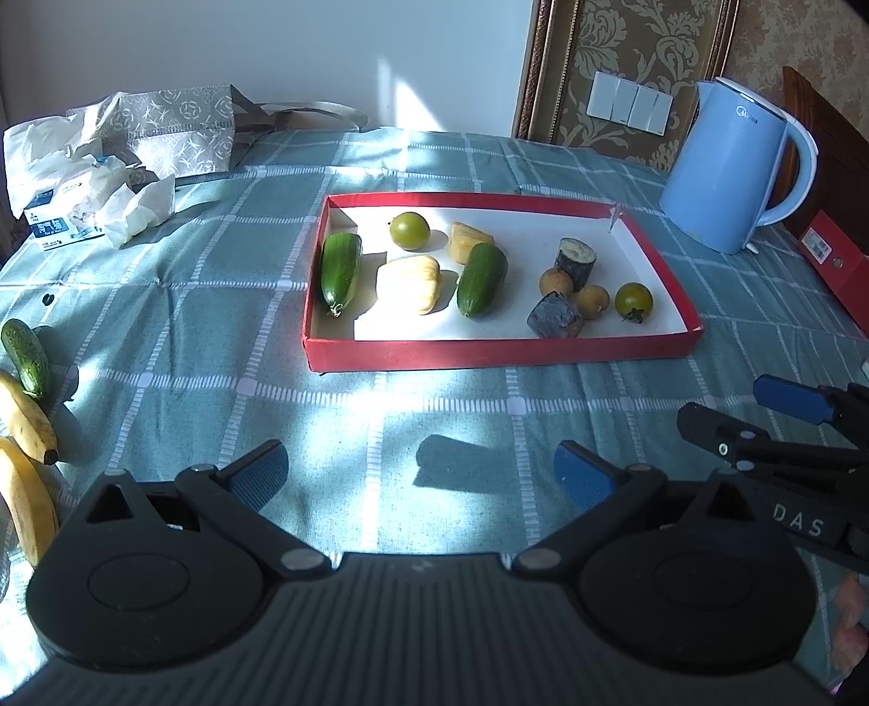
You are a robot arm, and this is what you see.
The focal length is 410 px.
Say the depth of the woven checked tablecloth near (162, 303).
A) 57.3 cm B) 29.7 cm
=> B
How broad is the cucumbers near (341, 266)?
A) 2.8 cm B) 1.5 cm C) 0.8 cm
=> A
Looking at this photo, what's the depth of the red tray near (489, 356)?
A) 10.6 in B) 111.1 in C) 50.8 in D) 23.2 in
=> A
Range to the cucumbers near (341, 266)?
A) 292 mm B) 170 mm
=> A
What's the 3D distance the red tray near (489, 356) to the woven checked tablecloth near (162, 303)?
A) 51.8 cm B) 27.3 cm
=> B
